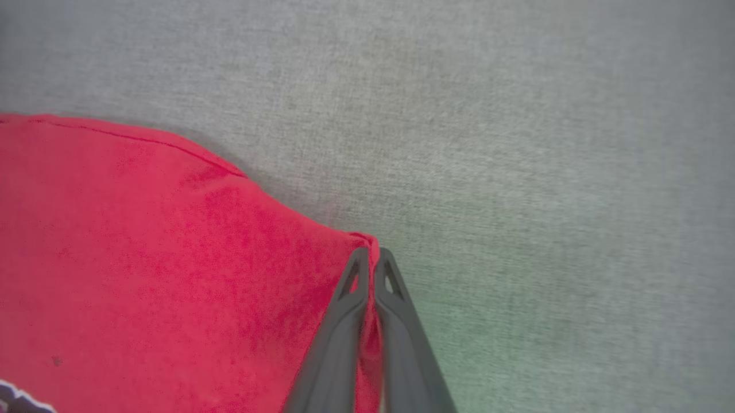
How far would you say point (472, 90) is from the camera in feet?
0.449

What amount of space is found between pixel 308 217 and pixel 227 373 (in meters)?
0.070

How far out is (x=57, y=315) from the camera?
0.378 ft

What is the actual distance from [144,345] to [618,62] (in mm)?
260

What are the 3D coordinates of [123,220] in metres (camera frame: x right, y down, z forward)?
(-0.106, 0.006, 0.120)

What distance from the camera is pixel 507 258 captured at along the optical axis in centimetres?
12.4

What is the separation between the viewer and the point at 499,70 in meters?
0.139

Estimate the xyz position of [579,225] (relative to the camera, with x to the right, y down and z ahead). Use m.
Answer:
(0.095, 0.008, 0.126)

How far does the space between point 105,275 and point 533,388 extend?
7.40 inches

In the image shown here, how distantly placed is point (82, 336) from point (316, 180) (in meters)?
0.118

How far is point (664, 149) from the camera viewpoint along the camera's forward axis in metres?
0.132

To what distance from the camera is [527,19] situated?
5.77 inches

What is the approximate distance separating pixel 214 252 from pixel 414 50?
5.24 inches

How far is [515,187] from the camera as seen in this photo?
0.422 ft

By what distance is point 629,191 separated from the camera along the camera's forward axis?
129 millimetres

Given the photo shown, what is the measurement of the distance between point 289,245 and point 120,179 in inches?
3.26

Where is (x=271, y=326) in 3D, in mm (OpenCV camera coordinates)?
(-38, 48, 113)

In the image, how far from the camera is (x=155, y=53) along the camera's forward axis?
0.144 metres
